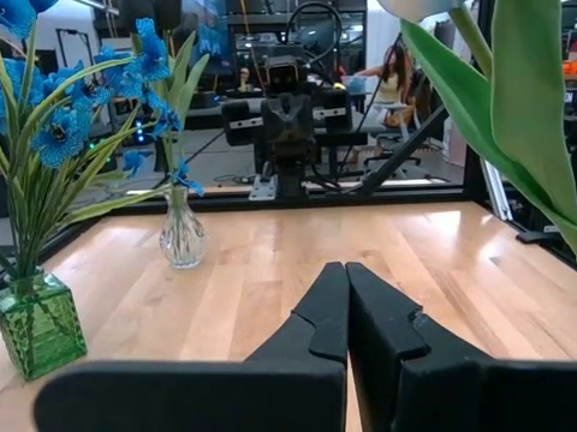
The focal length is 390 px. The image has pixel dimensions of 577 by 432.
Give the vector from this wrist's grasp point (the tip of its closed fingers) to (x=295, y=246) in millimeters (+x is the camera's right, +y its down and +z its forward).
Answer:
(-5, 28, 504)

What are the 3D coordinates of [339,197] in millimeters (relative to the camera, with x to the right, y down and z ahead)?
(106, -38, 798)

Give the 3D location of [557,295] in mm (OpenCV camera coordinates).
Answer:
(314, 93, 434)

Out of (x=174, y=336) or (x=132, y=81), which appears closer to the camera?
(x=132, y=81)

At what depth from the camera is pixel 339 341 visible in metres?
0.064

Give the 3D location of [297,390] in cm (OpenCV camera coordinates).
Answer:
(0.1, 1.5, 3.4)

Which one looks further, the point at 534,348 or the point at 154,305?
the point at 154,305

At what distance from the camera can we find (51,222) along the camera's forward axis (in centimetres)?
33.0

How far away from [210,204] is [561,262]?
61.7 cm

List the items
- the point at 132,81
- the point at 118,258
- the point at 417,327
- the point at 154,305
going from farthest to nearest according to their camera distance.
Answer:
the point at 118,258, the point at 154,305, the point at 132,81, the point at 417,327

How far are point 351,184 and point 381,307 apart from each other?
787mm

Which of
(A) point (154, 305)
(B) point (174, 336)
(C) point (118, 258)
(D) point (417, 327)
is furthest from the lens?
(C) point (118, 258)

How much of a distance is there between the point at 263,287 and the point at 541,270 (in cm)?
36.6

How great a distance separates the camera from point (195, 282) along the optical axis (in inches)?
20.62

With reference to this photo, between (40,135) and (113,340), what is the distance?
22.8 cm

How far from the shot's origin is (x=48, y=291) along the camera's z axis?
36.5cm

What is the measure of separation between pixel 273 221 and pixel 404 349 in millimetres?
667

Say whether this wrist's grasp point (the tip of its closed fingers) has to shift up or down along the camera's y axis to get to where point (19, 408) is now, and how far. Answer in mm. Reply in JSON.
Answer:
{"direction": "down", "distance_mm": 138}

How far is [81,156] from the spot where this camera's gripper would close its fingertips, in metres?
0.275

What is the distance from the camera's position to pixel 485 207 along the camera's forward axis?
0.745 meters

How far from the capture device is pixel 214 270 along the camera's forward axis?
0.551 metres

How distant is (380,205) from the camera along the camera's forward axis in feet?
2.589

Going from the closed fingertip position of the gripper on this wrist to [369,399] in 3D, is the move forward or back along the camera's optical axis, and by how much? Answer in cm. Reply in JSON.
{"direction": "back", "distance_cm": 3.2}

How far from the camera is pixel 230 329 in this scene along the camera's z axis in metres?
0.416

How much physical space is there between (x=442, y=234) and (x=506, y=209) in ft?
0.504

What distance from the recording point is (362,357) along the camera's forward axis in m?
0.082

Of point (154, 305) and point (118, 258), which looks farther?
point (118, 258)
